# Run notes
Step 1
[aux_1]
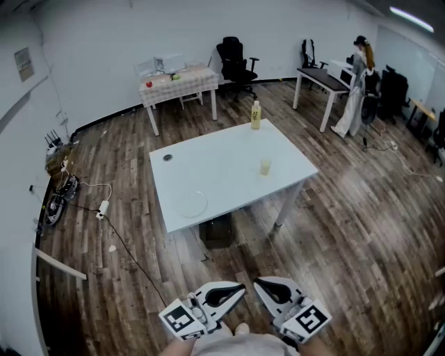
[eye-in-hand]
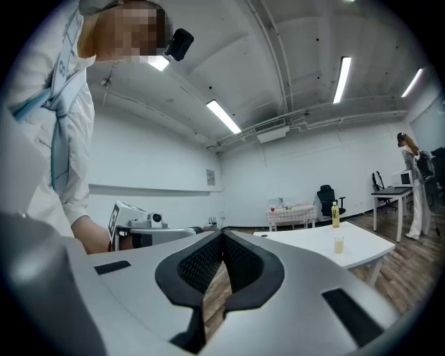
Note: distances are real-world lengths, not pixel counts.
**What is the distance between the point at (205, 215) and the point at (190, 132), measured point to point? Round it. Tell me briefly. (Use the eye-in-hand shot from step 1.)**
Approximately 2.5m.

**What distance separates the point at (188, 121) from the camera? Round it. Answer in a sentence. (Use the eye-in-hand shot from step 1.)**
Its depth is about 2.4m.

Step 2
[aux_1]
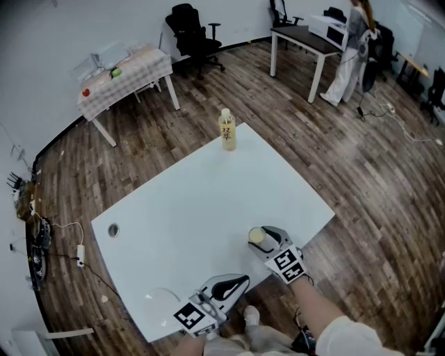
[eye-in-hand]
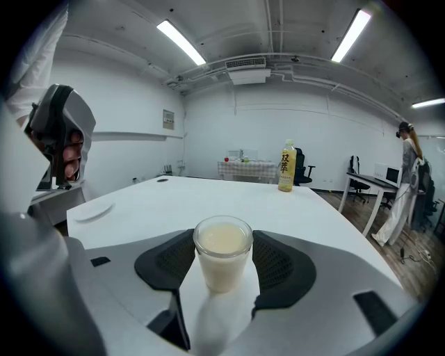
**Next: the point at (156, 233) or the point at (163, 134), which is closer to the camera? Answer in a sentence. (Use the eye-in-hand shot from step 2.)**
It's the point at (156, 233).

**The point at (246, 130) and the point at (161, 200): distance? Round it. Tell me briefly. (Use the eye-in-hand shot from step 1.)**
Best guess: 3.1m.

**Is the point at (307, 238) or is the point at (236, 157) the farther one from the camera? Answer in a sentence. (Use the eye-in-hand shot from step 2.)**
The more distant is the point at (236, 157).

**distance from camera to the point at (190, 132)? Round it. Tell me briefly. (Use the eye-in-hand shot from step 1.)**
Depth: 2.8m.

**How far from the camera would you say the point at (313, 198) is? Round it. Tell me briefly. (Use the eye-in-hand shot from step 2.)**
0.3m from the camera.

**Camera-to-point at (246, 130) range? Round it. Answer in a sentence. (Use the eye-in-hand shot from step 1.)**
It's about 3.1m away.

